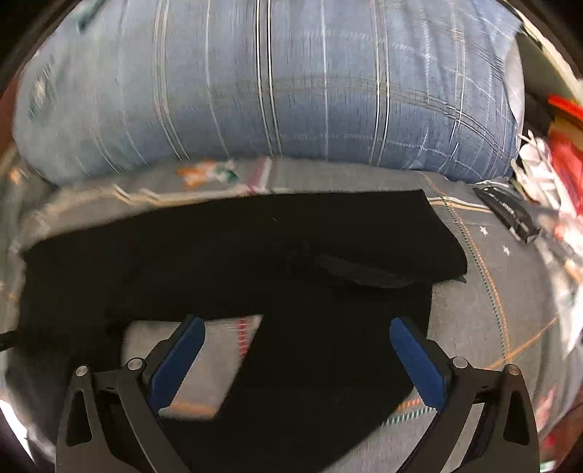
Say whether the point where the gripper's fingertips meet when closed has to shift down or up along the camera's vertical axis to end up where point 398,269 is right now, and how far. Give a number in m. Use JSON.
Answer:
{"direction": "up", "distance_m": 0.023}

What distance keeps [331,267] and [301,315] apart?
0.040 m

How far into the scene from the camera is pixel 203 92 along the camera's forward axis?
0.233m

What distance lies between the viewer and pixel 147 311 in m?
0.136

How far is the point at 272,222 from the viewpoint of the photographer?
6.97 inches

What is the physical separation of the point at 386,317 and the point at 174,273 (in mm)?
155

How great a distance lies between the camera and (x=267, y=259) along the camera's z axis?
0.161 metres

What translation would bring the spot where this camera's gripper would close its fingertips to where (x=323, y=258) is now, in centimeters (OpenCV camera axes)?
(1.7, -3.1, 3.1)

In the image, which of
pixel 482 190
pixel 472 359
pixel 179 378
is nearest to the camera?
pixel 179 378

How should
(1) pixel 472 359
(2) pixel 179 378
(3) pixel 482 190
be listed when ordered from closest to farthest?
(2) pixel 179 378
(1) pixel 472 359
(3) pixel 482 190

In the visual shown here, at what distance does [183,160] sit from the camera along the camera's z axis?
300 mm

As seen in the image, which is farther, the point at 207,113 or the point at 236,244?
the point at 207,113

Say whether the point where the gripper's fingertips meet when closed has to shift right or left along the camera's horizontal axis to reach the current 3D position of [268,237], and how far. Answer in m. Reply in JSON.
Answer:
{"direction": "left", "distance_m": 0.022}

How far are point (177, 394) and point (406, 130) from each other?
398 mm

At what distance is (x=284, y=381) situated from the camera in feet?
0.377

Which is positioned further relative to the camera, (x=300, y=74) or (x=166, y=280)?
(x=300, y=74)

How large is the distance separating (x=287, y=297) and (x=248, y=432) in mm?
91

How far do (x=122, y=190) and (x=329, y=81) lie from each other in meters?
0.318

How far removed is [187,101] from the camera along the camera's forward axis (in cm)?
23.8

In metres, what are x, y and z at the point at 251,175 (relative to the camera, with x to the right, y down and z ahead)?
(-0.054, -0.090, 0.255)

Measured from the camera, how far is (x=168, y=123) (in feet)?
0.843

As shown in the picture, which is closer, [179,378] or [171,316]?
[179,378]

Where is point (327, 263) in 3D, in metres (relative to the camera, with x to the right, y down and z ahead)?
(0.021, 0.009, 0.158)

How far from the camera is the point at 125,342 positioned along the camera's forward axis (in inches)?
5.03

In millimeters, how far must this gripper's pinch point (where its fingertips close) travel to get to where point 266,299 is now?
29

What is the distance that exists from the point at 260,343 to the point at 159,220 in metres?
0.142

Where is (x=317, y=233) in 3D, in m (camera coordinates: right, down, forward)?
(0.016, -0.014, 0.172)
